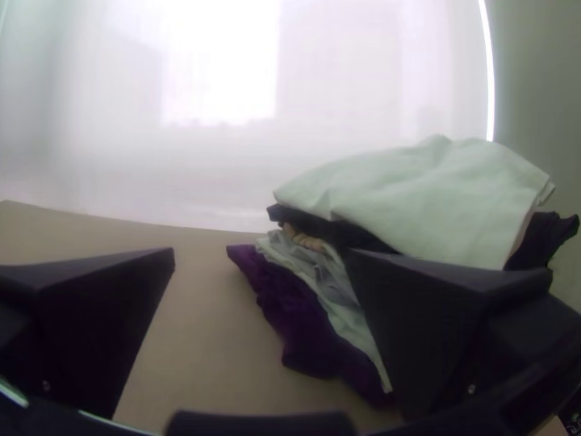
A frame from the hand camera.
Input: depth of the grey cloth at x=325, y=278
Measure in millimetres.
Output: 270
Input: Need to know the nearer one: the folded white cloth at x=422, y=194 or the purple cloth at x=294, y=323.
Output: folded white cloth
Input: Find the depth of the point at x=213, y=395. Measure in millimetres.
Output: 199
Input: If you measured straight from the grey cloth at x=325, y=278 to the purple cloth at x=294, y=323 with a ruler, what would you get (millimetres)?
Output: 54
Input: how much further back is the point at x=186, y=211 compared to the point at x=380, y=219
Measure in millimetres.
Output: 503
Input: How far from the camera would you say the point at x=319, y=119 is (millimetres)?
Output: 629
